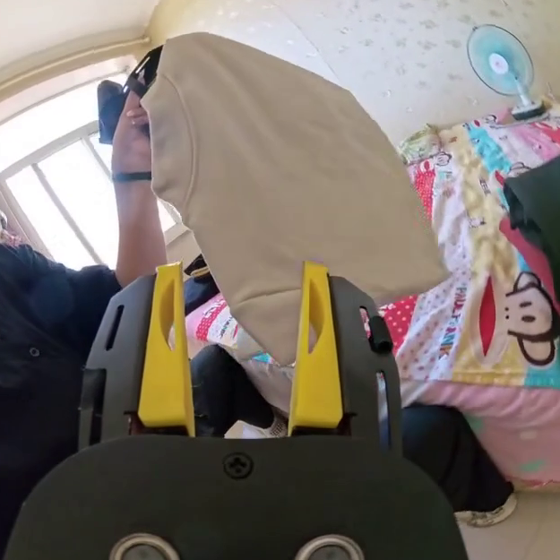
farther target (the surface at (203, 362), the surface at (429, 358)): the surface at (203, 362)
the surface at (203, 362) / the surface at (61, 158) distance: 2518 millimetres
measured depth of the surface at (92, 193): 1863 millimetres
sensor-to-surface at (61, 158) distance: 1637 millimetres
the surface at (256, 482) camera range: 42 millimetres
distance the surface at (426, 319) to the surface at (429, 358): 88 millimetres
camera-to-surface at (112, 232) distance: 1979 millimetres
